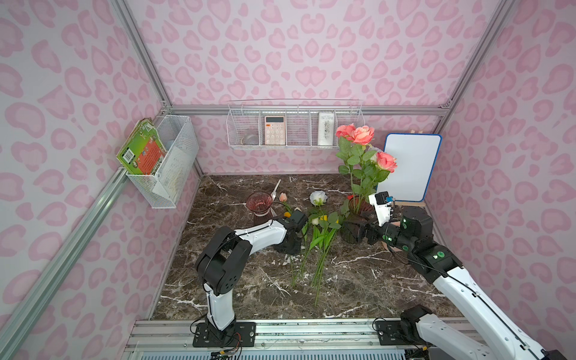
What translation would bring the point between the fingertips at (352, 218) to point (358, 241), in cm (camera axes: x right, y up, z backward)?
-0.5, -5.5, 8.6
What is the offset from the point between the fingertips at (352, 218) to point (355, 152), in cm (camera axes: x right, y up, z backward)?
1.6, 21.4, -2.1
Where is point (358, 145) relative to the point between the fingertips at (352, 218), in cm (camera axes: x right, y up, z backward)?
2.0, 23.2, 0.5
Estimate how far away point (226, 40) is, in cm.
79.8
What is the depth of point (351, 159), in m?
0.76
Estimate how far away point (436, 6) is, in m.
0.73
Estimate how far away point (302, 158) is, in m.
1.20
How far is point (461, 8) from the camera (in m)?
0.73
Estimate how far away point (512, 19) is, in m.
0.71
